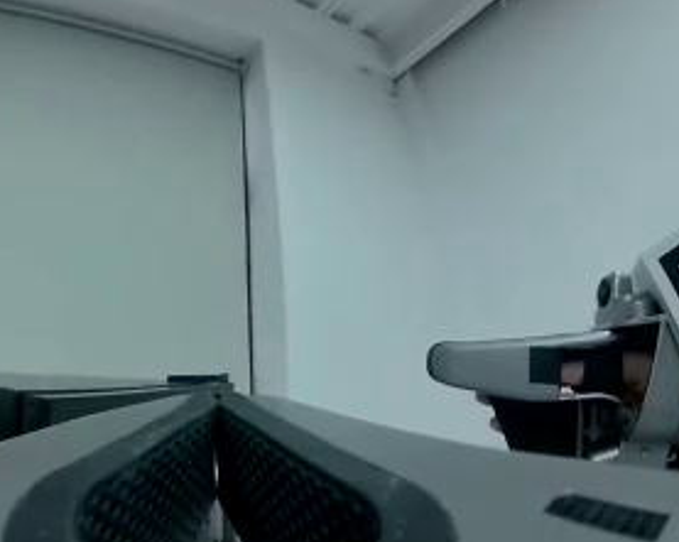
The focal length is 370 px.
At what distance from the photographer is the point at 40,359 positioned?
931mm

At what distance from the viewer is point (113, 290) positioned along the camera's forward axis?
113.7 centimetres

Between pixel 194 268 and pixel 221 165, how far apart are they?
50.6 centimetres

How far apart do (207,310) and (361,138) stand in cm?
118.0

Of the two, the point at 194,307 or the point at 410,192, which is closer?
the point at 194,307

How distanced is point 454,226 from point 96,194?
5.717 ft

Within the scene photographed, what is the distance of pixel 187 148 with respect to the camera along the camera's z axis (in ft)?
4.73

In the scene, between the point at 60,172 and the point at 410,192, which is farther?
the point at 410,192

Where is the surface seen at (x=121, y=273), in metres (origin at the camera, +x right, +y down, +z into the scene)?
(-0.765, 0.030, 1.165)

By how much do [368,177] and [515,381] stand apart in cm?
171.8

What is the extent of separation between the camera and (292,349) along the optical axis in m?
1.35

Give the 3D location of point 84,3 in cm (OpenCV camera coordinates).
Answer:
(-106.0, -119.6, 109.5)

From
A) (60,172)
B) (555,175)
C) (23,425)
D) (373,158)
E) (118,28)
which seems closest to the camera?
(23,425)

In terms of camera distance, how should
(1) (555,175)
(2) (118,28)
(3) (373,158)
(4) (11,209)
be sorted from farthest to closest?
(3) (373,158), (1) (555,175), (2) (118,28), (4) (11,209)

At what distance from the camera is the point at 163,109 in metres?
1.39

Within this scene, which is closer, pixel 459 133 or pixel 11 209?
pixel 11 209

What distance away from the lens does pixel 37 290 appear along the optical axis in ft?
3.12

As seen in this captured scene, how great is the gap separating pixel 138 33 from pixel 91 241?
1084mm

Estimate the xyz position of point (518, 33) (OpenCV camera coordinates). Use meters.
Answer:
(1.019, -1.172, 1.740)

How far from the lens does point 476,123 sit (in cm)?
194.7

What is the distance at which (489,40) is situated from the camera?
1.86 meters

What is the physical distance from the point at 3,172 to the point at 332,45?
1788 millimetres

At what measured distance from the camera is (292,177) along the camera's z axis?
152.3 cm
